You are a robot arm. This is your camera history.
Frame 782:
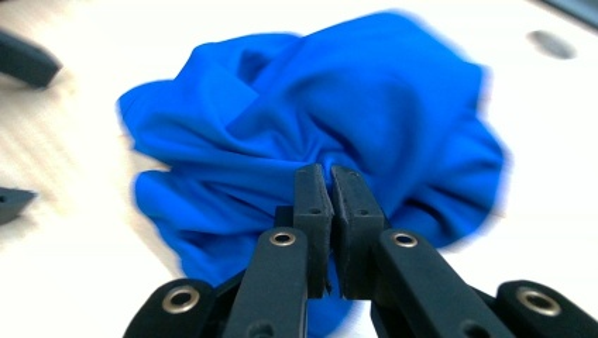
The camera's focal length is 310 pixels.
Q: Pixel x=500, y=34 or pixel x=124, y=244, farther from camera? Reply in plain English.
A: Pixel x=500, y=34 is the more distant one.
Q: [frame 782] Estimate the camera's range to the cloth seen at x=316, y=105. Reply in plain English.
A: It's roughly 5.0 in from the lens.
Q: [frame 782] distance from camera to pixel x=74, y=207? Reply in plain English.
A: Maybe 5.8 in.
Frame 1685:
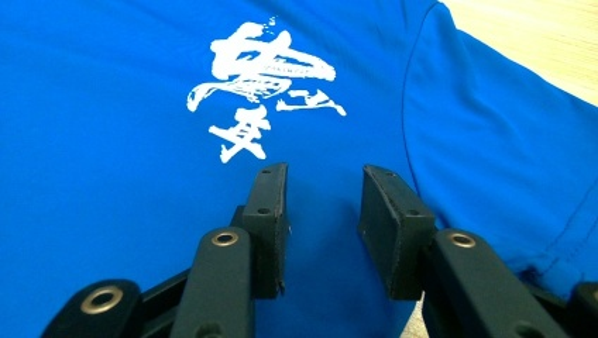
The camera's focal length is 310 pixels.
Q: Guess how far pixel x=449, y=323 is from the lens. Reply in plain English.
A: Pixel x=449, y=323 sits about 2.4 in away.
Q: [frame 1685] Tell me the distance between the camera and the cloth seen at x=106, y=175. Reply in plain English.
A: About 4.2 in.
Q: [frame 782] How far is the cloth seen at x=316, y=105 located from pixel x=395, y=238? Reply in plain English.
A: approx 2.9 in
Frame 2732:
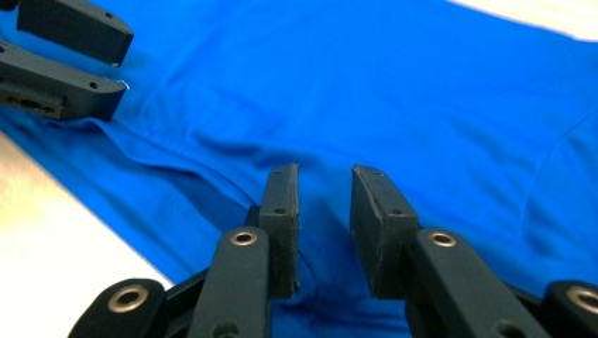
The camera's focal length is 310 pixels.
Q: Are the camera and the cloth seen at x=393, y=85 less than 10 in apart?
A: Yes
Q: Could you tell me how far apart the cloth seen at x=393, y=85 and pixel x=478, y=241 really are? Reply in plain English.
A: About 3.7 in.
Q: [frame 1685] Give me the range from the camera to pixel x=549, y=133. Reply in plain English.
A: Around 5.6 in.
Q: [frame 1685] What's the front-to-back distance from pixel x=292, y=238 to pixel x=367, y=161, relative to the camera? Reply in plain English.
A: Pixel x=367, y=161 sits 0.8 in further back.
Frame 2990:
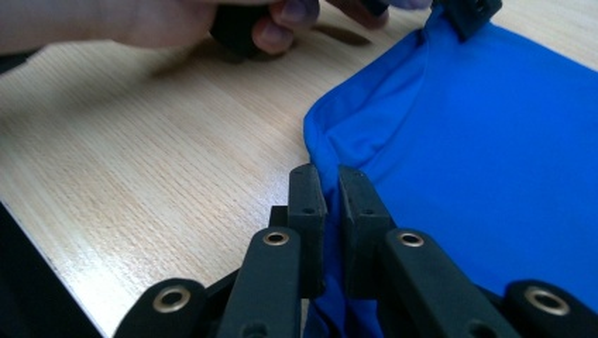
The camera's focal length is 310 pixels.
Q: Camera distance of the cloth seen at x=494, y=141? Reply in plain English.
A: Roughly 5.2 in.
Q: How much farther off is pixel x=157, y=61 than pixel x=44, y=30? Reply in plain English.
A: About 2.2 in.
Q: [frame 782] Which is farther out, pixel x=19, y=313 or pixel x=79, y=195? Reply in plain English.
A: Pixel x=79, y=195 is more distant.
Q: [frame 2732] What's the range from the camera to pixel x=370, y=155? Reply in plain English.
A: Its depth is about 5.3 in.
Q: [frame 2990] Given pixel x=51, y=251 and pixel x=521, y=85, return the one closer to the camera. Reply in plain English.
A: Going with pixel x=51, y=251.
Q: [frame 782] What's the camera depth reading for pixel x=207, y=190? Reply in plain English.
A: Maybe 5.2 in.
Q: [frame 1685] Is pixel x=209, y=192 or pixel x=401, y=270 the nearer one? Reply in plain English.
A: Pixel x=401, y=270 is closer.
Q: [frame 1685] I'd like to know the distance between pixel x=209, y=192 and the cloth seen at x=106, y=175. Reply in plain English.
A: 1.5 in or so.
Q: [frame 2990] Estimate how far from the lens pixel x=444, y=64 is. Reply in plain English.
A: Around 6.4 in.
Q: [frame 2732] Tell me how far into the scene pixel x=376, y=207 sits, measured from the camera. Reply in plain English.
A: That's 3.0 in.
